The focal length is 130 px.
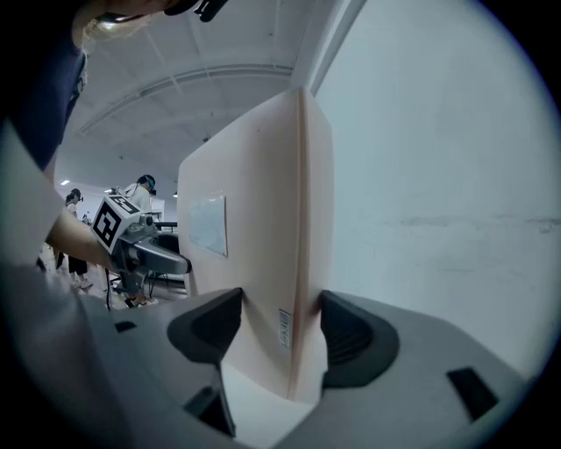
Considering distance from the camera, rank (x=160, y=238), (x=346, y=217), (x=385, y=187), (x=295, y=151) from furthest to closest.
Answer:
1. (x=346, y=217)
2. (x=385, y=187)
3. (x=160, y=238)
4. (x=295, y=151)

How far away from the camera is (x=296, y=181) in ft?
0.25

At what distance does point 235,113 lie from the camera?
2.45 m

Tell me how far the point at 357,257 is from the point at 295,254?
0.54 meters

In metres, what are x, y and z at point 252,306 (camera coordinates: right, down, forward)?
(-0.024, 0.068, 0.097)

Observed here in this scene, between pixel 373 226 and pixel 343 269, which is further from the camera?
pixel 343 269

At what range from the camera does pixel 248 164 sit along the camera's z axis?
0.10 m

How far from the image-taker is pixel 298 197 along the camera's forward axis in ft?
0.25

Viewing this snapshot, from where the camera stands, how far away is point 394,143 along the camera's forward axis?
0.30 metres

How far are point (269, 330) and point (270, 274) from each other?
0.169ft

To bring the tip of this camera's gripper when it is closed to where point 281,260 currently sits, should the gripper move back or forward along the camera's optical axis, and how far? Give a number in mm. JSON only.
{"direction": "back", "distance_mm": 25}

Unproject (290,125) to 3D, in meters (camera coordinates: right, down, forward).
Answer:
(0.005, -0.063, 0.074)

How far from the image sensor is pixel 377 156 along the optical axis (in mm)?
382

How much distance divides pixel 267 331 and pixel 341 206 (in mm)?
655

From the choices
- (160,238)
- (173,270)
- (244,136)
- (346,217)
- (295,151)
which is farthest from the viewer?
(346,217)

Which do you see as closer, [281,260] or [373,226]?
[281,260]

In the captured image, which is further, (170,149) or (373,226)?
(170,149)

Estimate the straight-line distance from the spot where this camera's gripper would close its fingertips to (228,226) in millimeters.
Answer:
64

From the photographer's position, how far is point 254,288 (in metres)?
0.10

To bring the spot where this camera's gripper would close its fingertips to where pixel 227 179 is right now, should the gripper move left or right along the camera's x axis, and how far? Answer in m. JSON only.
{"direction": "left", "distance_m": 0.041}

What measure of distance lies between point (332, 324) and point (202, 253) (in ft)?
0.45

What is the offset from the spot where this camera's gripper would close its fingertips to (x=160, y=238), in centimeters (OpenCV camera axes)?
(-23.4, -2.5, 9.9)

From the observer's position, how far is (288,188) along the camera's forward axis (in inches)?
3.06

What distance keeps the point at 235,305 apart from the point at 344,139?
773mm

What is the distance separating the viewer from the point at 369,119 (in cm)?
38.1

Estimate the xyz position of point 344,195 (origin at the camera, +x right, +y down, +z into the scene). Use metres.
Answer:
(0.304, -0.138, 0.610)

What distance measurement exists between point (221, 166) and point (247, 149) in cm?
3.3
